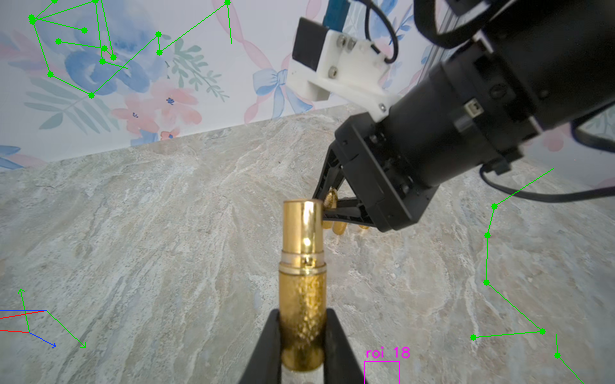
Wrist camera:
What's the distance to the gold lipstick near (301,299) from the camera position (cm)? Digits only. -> 7.7
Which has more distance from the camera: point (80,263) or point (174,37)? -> point (174,37)
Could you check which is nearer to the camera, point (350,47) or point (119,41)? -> point (350,47)
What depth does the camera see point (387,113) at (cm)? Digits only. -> 13.8
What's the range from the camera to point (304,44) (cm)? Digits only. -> 14.8
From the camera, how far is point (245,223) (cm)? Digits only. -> 31.9
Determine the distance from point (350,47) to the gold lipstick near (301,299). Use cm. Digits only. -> 14.7
